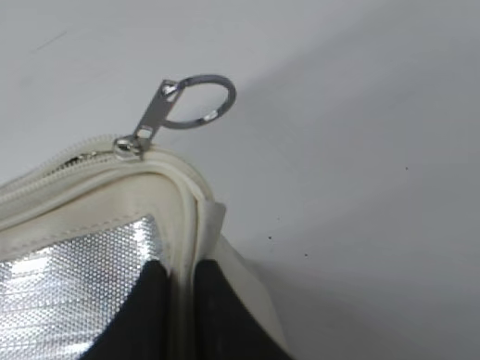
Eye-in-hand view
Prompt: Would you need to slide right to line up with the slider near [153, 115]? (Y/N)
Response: N.

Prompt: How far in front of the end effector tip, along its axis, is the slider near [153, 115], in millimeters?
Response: 187mm.

